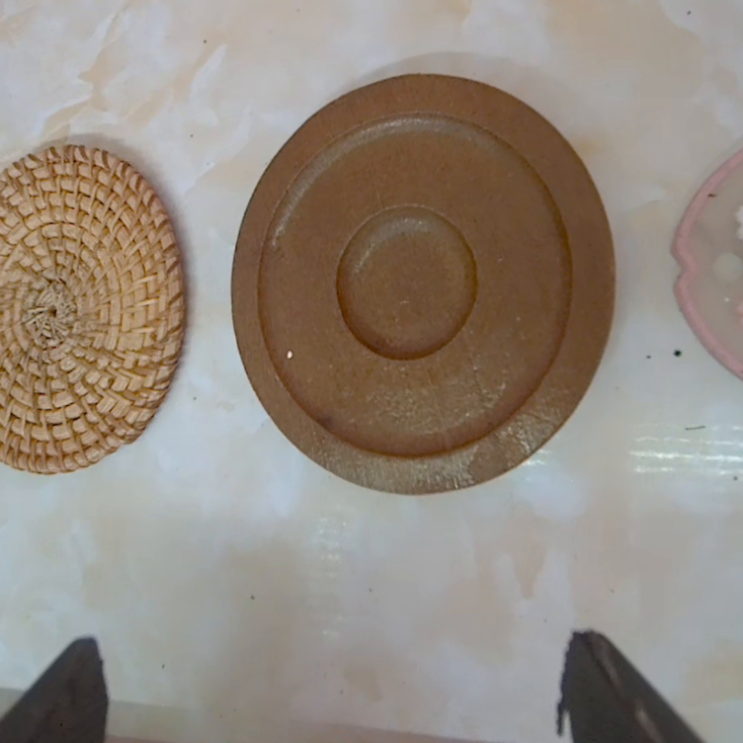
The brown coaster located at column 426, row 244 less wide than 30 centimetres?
Yes
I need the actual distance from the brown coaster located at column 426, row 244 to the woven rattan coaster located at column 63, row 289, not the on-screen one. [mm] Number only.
129
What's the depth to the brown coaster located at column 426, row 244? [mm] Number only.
187
